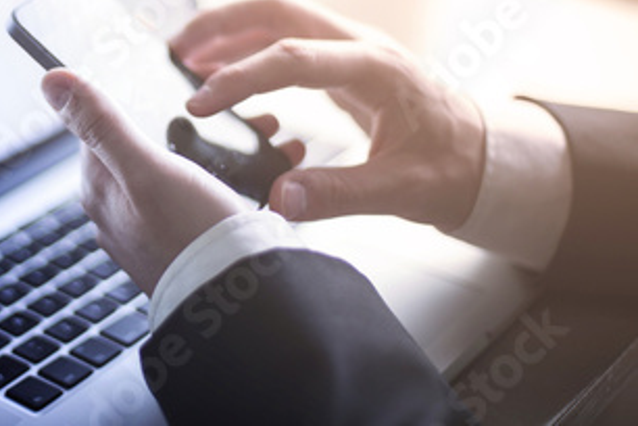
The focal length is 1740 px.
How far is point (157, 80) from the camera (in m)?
0.720
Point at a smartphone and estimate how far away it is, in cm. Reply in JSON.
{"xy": [142, 80], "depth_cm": 71.4}
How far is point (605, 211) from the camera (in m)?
0.688
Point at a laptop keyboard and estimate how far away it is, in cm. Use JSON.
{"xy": [21, 312], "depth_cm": 66.8}
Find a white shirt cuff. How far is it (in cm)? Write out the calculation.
Position in the image: (522, 186)
Opposite edges: (516, 262), (528, 103)
Span in pixels = sqrt((528 - 516)**2 + (262 - 103)**2) = 159 px
True span ~ 6.4 cm
Depth = focal length * true span / span in pixels = 1740 * 6.4 / 159 = 70.0 cm
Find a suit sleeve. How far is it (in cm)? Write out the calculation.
Position in the image: (292, 349)
Opposite edges: (151, 337), (438, 374)
Span in pixels = sqrt((438 - 151)**2 + (374 - 337)**2) = 289 px
True span ~ 9.9 cm
Depth = focal length * true span / span in pixels = 1740 * 9.9 / 289 = 59.6 cm
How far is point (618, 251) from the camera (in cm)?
67.4
